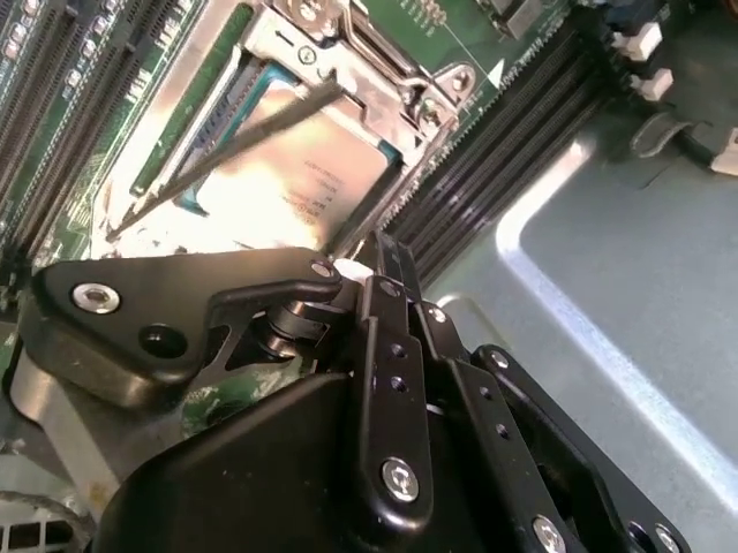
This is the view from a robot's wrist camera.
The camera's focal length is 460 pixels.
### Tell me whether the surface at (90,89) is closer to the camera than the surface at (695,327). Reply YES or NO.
YES.

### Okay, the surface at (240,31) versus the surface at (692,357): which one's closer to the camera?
The surface at (240,31).

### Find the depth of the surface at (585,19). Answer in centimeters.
12.8 centimetres.

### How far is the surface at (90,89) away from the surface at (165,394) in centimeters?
6.8 centimetres.

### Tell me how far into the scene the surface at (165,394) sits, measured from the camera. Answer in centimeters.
6.5 centimetres.

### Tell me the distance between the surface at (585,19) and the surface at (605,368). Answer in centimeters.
10.6 centimetres.

